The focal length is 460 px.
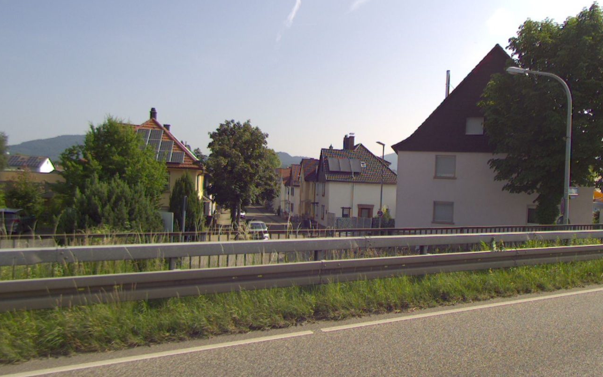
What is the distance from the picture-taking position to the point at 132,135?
100ft

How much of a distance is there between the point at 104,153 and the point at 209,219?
24410 mm

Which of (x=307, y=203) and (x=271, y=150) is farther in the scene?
(x=307, y=203)

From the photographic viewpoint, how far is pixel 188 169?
3702cm

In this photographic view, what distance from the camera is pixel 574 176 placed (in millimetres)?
23706

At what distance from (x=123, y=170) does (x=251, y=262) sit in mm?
25915

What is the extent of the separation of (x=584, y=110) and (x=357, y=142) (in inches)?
1380

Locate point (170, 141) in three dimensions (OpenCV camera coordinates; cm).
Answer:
(-1064, -370, 3818)

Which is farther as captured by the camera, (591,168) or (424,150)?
(424,150)

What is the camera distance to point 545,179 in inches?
967

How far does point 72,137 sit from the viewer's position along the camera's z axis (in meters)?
29.6

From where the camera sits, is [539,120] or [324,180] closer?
[539,120]

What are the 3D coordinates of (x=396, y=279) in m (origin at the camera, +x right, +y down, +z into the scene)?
(1.41, 1.30, 6.79)

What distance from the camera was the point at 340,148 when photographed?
182 feet

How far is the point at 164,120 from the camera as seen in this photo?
48713 millimetres

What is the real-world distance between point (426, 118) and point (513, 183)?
24.3 feet

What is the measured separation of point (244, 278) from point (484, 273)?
163 inches

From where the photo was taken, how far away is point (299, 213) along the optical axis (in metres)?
71.6

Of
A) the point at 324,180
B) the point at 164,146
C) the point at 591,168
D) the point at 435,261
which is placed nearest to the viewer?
the point at 435,261

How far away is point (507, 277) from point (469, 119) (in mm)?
24287

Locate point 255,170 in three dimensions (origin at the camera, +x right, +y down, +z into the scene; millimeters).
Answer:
(-2859, -1077, 28742)

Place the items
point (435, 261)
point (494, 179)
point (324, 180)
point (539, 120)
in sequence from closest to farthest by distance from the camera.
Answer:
point (435, 261) < point (539, 120) < point (494, 179) < point (324, 180)

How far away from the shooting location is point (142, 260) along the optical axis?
5574 millimetres
